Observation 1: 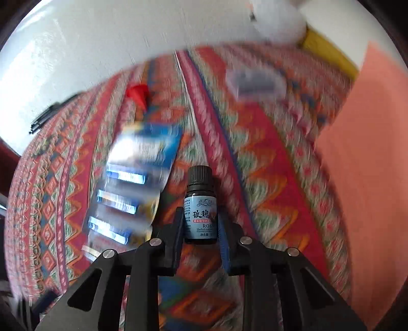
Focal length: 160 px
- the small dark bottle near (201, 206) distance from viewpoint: 11 cm
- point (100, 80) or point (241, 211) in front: point (241, 211)
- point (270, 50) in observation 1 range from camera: 32 cm
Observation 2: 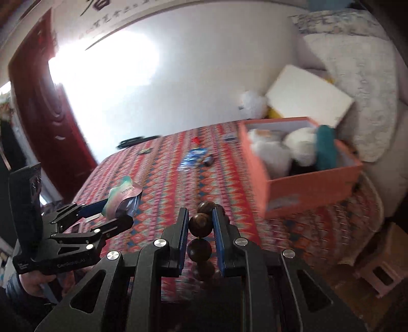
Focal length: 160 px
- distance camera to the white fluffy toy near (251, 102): 84 cm
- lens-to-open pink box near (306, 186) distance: 31 cm
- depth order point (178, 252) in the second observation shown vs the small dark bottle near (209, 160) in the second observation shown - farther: the small dark bottle near (209, 160) in the second observation shown
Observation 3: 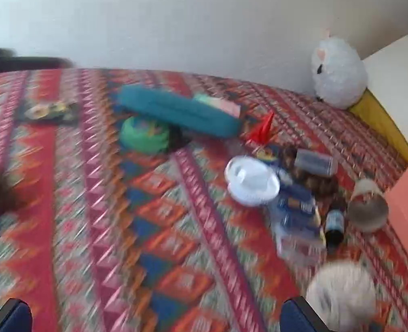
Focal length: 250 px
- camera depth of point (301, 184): 29 cm
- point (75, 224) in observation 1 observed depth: 16 cm
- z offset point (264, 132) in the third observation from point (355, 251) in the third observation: 12 cm
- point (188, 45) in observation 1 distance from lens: 35 cm
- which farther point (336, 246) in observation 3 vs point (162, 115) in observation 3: point (162, 115) in observation 3
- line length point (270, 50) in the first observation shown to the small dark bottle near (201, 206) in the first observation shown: 48 cm
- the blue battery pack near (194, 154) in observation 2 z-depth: 70 cm
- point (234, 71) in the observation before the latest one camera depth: 80 cm
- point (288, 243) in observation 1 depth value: 12 cm
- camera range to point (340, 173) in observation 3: 38 cm
